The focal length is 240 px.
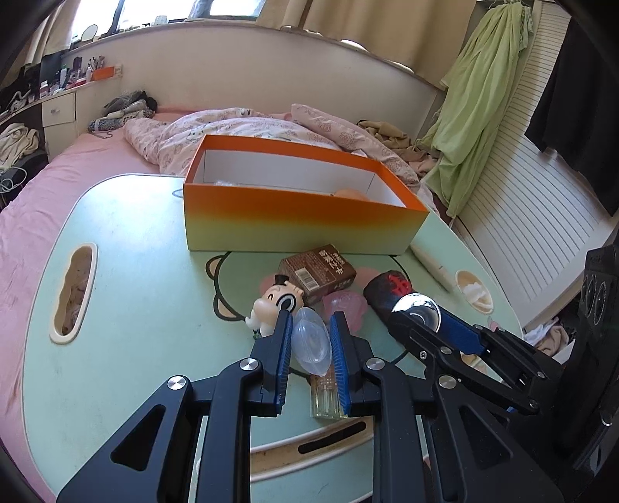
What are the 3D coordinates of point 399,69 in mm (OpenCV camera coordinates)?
(480, -1004, 900)

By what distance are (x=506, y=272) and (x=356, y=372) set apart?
2.649ft

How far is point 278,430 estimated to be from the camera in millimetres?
117

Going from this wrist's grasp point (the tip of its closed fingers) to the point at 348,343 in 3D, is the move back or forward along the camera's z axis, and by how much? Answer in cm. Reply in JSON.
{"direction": "back", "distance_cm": 4.0}

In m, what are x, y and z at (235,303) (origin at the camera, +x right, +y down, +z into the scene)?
(-0.057, 0.034, 0.174)

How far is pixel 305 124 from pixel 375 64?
83.9cm

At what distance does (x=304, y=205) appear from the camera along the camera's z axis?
18.8cm

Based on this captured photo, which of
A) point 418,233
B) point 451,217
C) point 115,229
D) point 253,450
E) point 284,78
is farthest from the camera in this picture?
point 284,78

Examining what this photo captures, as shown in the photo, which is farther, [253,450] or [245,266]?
[245,266]

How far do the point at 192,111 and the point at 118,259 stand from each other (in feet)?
4.188

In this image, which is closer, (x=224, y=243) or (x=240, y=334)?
(x=240, y=334)

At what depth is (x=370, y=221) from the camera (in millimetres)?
220

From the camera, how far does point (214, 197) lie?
0.523 ft

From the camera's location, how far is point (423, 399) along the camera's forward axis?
61 millimetres

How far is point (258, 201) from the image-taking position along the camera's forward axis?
0.174m

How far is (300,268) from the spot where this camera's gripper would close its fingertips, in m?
0.065

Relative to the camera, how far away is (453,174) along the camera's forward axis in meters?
0.703

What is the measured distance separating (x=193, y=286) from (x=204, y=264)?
0.025 metres

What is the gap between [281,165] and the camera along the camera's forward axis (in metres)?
0.286

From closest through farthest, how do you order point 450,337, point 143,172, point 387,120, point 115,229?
1. point 450,337
2. point 115,229
3. point 143,172
4. point 387,120

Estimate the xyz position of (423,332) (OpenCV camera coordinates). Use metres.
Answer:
(0.066, 0.043, 0.122)

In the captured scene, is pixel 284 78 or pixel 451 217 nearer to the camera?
pixel 451 217

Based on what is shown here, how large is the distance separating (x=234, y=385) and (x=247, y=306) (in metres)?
0.113

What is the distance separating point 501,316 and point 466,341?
21.8 centimetres

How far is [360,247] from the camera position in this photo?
0.247m

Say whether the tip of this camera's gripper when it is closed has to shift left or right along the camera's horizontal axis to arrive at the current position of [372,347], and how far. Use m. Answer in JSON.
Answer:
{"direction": "right", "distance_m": 0.052}

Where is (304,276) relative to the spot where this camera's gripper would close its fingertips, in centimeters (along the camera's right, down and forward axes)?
(-0.3, -2.1, 5.5)
